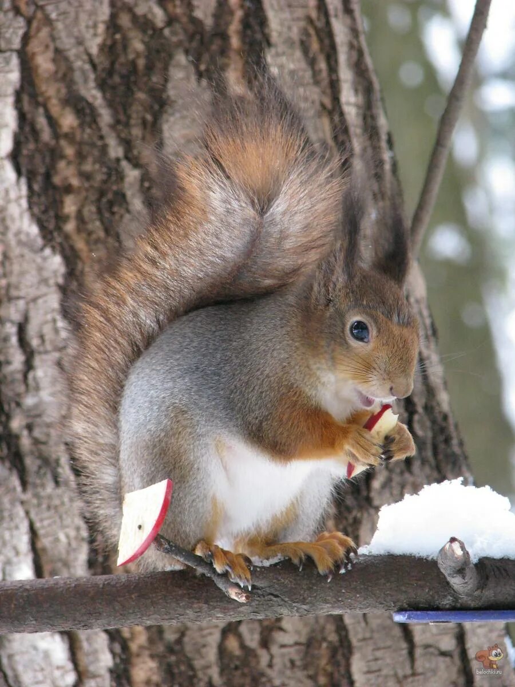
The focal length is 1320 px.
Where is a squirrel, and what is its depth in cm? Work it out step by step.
Location: (245, 347)
Opposite edges: (203, 557), (289, 103)
Size in pixels = √((289 − 203)² + (557 − 103)²) = 462 px
Real size ≈ 20.9 cm
Depth = focal length × real size ÷ size in pixels = 1320 × 20.9 ÷ 462 = 59.7 cm
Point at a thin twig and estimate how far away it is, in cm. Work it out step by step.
Location: (201, 568)
Opposite edges: (155, 537), (248, 600)
Size in pixels = √((248 − 155)² + (600 − 537)²) = 112 px
Real size ≈ 4.2 cm
Depth = focal length × real size ÷ size in pixels = 1320 × 4.2 ÷ 112 = 49.5 cm
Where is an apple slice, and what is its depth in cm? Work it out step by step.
Location: (142, 519)
Opposite edges: (120, 564), (163, 480)
Size in pixels = √((163 − 120)² + (564 − 480)²) = 94 px
Real size ≈ 3.5 cm
Depth = focal length × real size ÷ size in pixels = 1320 × 3.5 ÷ 94 = 49.1 cm
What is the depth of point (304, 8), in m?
0.69
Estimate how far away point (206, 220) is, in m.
0.61
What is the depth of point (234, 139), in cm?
58.9
